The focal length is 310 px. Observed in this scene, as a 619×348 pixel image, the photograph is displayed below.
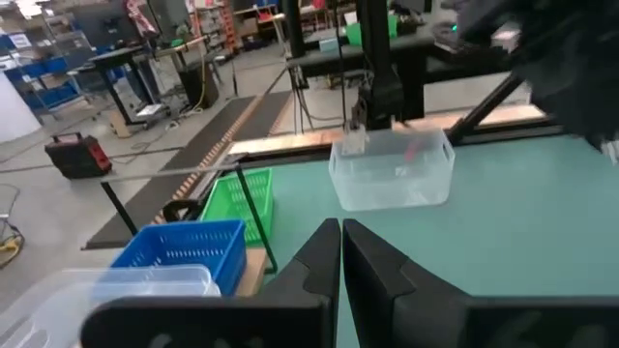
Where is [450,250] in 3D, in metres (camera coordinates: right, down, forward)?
(0.187, 0.100, 0.422)

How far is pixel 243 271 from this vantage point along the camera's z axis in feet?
1.31

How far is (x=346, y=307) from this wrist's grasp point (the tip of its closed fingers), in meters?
0.31

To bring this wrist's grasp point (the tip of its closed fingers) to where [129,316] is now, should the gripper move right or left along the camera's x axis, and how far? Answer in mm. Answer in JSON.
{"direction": "left", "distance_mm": 31}

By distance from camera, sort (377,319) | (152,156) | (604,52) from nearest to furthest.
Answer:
(377,319)
(604,52)
(152,156)

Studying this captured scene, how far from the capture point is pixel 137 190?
2672mm

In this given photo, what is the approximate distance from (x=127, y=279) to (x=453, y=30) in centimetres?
122.3

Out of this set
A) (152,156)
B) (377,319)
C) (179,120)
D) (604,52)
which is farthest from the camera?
(179,120)

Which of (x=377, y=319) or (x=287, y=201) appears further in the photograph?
(x=287, y=201)

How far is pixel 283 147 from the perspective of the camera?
792mm

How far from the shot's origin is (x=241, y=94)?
4.33 meters

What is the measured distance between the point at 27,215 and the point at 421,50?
3.47m

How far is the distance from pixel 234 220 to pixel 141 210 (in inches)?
92.20

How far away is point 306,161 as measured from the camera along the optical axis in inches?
28.39

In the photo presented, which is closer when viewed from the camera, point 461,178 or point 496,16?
point 496,16

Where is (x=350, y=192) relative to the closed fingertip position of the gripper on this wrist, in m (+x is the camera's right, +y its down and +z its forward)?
(0.053, 0.007, 0.411)

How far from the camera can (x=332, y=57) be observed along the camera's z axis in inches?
39.66

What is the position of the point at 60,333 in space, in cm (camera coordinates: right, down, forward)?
(-26.3, 16.3, 32.3)

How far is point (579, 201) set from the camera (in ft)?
1.46

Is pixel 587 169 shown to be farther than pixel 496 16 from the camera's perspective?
Yes

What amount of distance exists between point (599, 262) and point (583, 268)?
0.071 feet

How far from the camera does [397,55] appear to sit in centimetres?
95.1

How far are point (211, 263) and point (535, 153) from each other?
58.4 centimetres

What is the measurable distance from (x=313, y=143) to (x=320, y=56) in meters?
0.40

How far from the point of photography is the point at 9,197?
3.16m

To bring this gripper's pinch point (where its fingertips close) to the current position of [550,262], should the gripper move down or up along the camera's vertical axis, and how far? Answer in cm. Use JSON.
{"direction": "down", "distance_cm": 8.5}

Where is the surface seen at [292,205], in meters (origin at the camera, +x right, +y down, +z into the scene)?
(-0.037, 0.053, 0.587)
